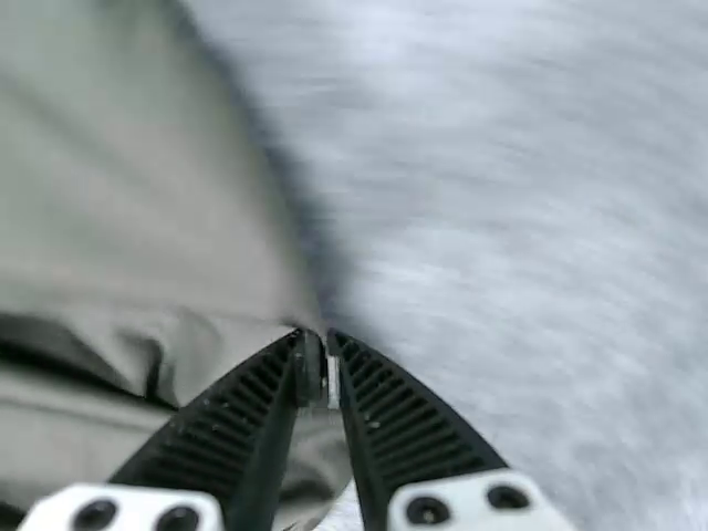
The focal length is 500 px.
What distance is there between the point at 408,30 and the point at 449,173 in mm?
47

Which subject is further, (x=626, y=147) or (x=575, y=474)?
(x=575, y=474)

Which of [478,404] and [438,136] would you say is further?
[478,404]

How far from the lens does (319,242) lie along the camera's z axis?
7.10 inches

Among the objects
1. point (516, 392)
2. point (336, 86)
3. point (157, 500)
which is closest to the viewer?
point (157, 500)

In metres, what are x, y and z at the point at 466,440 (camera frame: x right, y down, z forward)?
(0.022, 0.032, 0.089)

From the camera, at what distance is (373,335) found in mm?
191

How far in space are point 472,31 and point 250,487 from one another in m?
0.138

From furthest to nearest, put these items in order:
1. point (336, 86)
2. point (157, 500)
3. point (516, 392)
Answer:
point (516, 392)
point (336, 86)
point (157, 500)

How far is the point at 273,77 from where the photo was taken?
15.8cm

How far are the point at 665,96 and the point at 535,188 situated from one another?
0.047m

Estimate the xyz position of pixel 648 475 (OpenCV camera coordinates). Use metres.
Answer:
(0.136, 0.095, 0.223)

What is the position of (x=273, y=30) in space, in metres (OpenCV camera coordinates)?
(-0.021, -0.070, 0.154)

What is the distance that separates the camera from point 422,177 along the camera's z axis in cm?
17.2

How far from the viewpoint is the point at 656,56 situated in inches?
6.16

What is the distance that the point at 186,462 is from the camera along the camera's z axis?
0.084 meters

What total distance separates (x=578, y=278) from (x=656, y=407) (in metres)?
0.075

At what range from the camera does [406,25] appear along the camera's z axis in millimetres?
153

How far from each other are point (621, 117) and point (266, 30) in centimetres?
11.7

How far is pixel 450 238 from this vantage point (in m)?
0.180

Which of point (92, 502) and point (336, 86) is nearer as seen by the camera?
point (92, 502)

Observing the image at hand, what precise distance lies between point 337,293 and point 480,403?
2.95 inches

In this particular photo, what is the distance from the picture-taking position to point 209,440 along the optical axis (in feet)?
0.290
